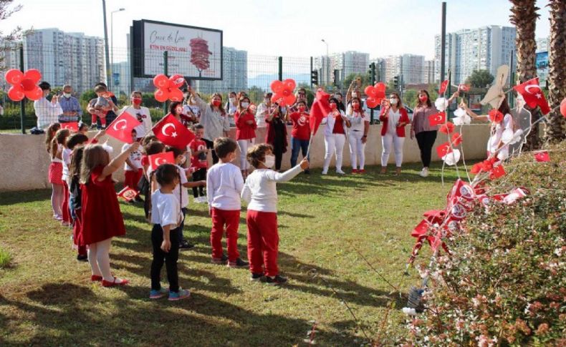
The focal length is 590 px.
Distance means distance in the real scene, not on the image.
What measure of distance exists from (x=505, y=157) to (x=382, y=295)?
68.4 inches

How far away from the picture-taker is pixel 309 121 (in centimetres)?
1364

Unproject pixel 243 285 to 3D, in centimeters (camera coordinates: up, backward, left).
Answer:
(-113, -595, 39)

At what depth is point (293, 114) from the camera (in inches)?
534

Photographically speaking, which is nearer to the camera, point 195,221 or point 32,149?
point 195,221

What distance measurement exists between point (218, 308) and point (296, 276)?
3.91 ft

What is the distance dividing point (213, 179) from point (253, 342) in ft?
7.72

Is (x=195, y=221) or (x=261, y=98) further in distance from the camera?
(x=261, y=98)

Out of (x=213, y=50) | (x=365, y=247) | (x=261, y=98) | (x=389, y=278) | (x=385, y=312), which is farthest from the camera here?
(x=213, y=50)

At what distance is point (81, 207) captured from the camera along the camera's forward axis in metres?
6.45

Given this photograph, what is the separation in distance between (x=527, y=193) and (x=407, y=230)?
12.1 feet

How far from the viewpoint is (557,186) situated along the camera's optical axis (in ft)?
17.2

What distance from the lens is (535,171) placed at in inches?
264

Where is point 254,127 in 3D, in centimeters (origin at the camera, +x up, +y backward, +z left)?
(99, -1280, 61)

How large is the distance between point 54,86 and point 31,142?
133cm

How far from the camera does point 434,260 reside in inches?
145

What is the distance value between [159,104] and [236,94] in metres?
1.85

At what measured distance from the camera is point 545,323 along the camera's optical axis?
2.74m

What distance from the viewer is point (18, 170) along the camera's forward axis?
1146cm

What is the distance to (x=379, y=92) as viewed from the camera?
38.4ft

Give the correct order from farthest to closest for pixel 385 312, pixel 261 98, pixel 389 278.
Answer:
pixel 261 98 → pixel 389 278 → pixel 385 312

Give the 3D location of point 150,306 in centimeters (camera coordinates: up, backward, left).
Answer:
(-121, -538, 120)
